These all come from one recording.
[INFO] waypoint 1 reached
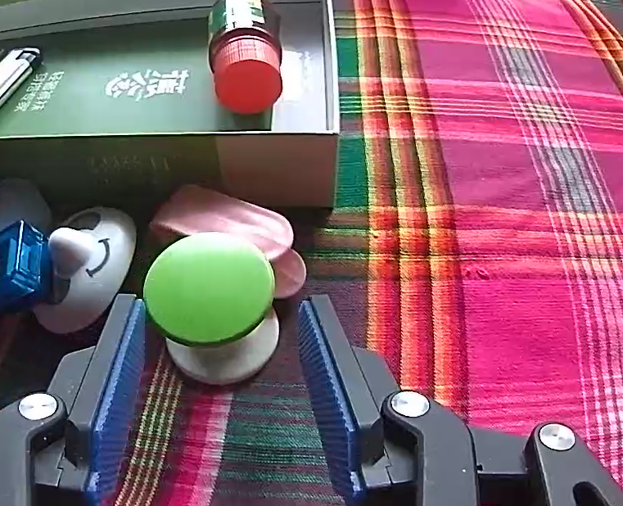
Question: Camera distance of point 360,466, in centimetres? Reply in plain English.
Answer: As far as I can tell, point 360,466 is 7.8 cm from the camera.

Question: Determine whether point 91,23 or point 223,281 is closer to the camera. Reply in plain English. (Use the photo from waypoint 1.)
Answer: Weighing point 91,23 against point 223,281 for camera distance, the nearer is point 223,281.

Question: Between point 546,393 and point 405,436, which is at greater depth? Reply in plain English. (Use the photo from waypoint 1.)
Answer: Of point 546,393 and point 405,436, the more remote from the camera is point 546,393.

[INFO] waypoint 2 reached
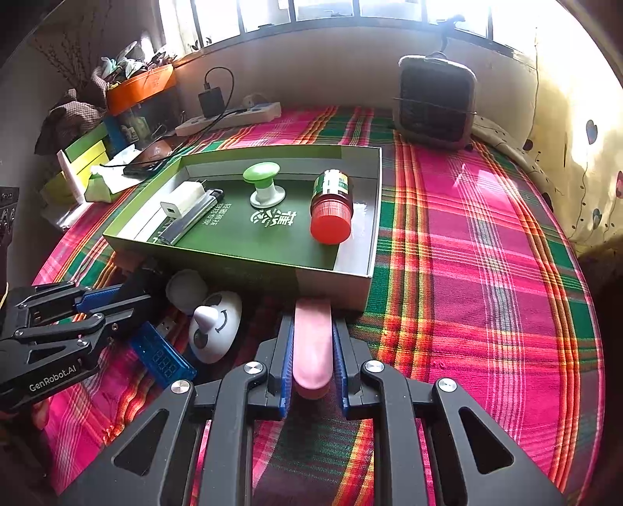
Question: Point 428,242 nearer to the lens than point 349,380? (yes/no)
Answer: no

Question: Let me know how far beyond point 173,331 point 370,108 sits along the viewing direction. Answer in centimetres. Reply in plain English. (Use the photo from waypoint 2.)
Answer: From the viewpoint, point 370,108 is farther than point 173,331 by approximately 28.4 cm.

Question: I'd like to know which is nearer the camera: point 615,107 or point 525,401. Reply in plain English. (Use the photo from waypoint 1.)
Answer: Looking at point 615,107 and point 525,401, what sits nearer the lens is point 525,401.

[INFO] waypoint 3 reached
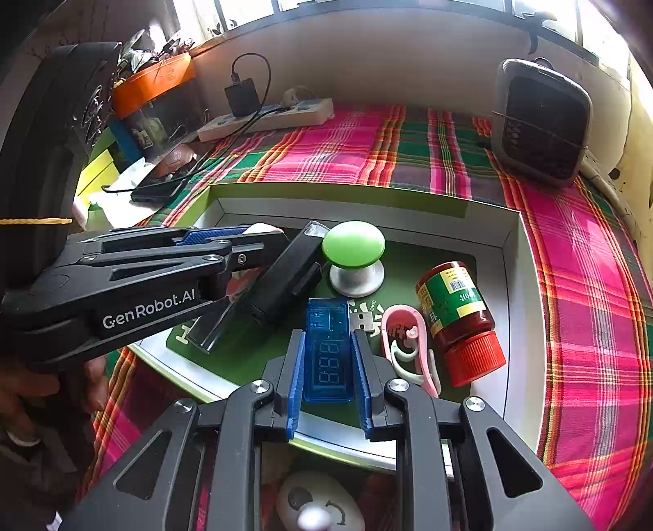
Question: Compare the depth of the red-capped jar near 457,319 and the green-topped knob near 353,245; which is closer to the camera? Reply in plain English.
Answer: Weighing the red-capped jar near 457,319 against the green-topped knob near 353,245 for camera distance, the nearer is the red-capped jar.

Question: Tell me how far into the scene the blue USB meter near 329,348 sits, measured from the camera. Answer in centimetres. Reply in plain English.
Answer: The depth of the blue USB meter near 329,348 is 11.4 cm.

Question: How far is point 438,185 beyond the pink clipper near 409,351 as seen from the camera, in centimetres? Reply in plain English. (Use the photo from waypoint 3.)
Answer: The depth of point 438,185 exceeds that of the pink clipper near 409,351 by 9.4 cm.

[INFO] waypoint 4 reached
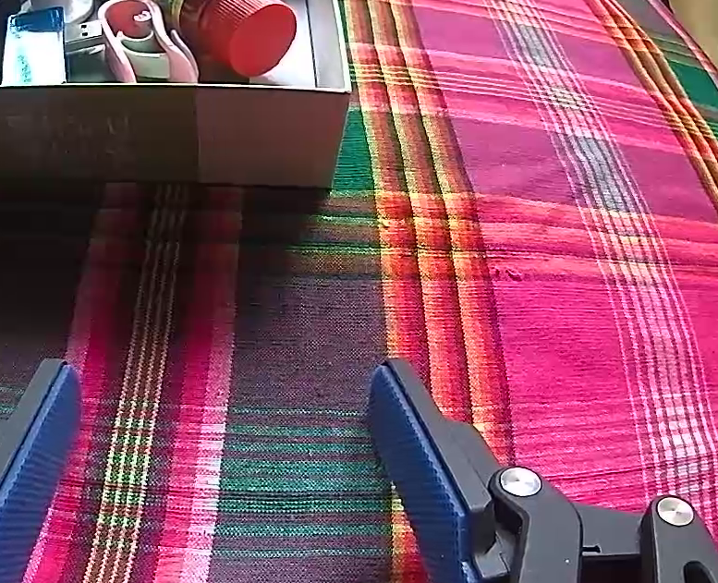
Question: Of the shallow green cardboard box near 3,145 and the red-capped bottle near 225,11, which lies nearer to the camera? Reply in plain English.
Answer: Of the shallow green cardboard box near 3,145 and the red-capped bottle near 225,11, nearest the camera position is the shallow green cardboard box.

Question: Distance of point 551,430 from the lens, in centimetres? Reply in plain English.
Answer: Point 551,430 appears at a camera distance of 13.4 cm.

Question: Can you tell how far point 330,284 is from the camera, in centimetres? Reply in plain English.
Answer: Point 330,284 sits 14.4 cm from the camera.

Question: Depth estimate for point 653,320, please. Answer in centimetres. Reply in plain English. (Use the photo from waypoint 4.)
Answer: The distance between the camera and point 653,320 comes out to 15.8 cm.

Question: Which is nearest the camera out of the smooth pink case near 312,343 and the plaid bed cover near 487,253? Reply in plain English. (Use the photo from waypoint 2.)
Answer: From the camera's viewpoint, the closer of the smooth pink case near 312,343 and the plaid bed cover near 487,253 is the smooth pink case.

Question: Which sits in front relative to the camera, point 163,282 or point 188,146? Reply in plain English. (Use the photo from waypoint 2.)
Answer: Point 163,282 and point 188,146 differ in depth, and the closer of them is point 163,282.

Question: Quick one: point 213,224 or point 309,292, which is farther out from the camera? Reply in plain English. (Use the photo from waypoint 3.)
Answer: Between point 213,224 and point 309,292, the one that lies farther from the camera is point 213,224.

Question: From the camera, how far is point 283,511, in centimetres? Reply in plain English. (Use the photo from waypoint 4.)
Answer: The z-distance from the camera to point 283,511 is 11.3 cm.

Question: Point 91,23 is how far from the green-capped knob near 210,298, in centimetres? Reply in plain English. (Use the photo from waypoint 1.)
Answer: The green-capped knob near 210,298 and point 91,23 sit about 22.3 cm from each other.

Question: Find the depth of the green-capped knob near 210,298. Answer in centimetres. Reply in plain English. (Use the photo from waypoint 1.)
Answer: The z-distance from the camera to the green-capped knob near 210,298 is 11.7 cm.

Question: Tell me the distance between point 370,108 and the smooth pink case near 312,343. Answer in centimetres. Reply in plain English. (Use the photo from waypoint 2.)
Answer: Measured point to point, point 370,108 and the smooth pink case near 312,343 are 50.1 cm apart.

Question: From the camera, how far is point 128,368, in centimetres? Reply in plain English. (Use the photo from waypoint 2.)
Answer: Point 128,368 sits 12.1 cm from the camera.

